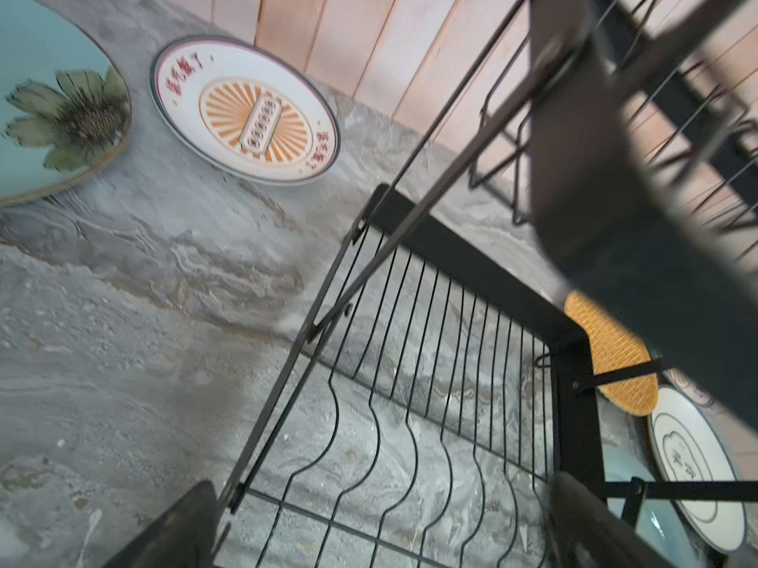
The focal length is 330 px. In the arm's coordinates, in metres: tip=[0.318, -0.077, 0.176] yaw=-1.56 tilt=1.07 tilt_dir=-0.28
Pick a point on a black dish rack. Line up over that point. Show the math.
Black dish rack: at (453, 497)
Where the gripper would land: (264, 510)
Gap right in the image: about 0.157 m
Gap up in the image: about 0.008 m
Image right, in the arm's axes = (cos(yaw), sin(yaw)) = (cos(-1.56), sin(-1.56)) = (0.011, -1.000)
Image up, in the arm's axes = (-sin(yaw), cos(yaw)) = (1.000, 0.011)
Move = gap right * image right + gap up * image up = 0.157 * (0.011, -1.000) + 0.008 * (1.000, 0.011) = (0.010, -0.157) m
Target = tip + move = (0.318, -0.077) + (0.010, -0.157) = (0.328, -0.234) m
Distance to move = sqrt(0.010^2 + (-0.157)^2) = 0.157 m
Lined up before the move (within 0.02 m)? 0.157 >= 0.02, so no
